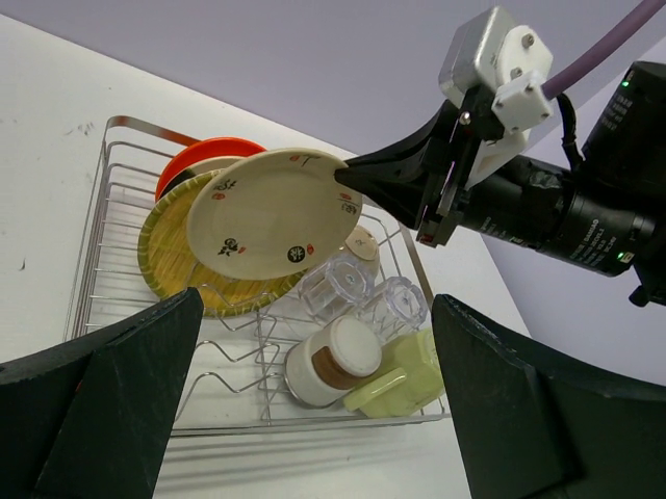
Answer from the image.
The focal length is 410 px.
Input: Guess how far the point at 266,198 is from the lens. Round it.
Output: 0.35 m
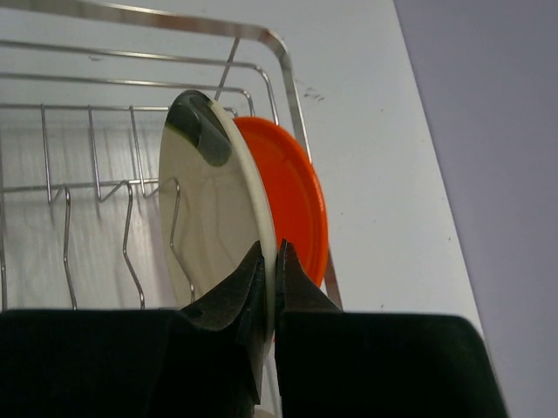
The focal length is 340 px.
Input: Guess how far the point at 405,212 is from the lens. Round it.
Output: 0.41 m
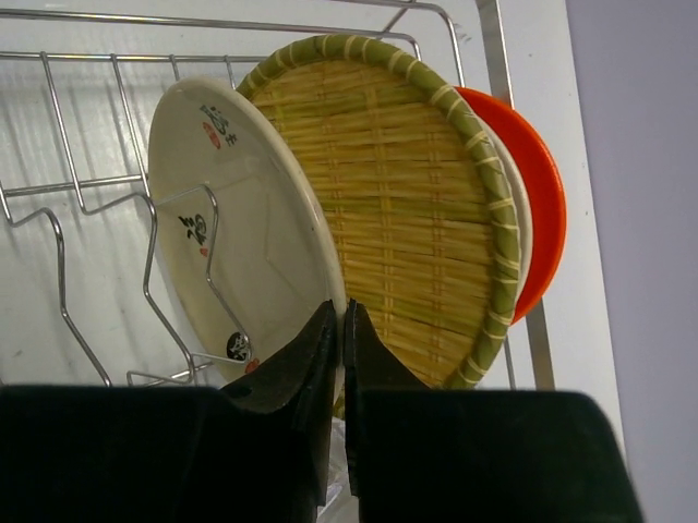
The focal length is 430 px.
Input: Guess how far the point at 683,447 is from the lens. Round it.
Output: 0.47 m
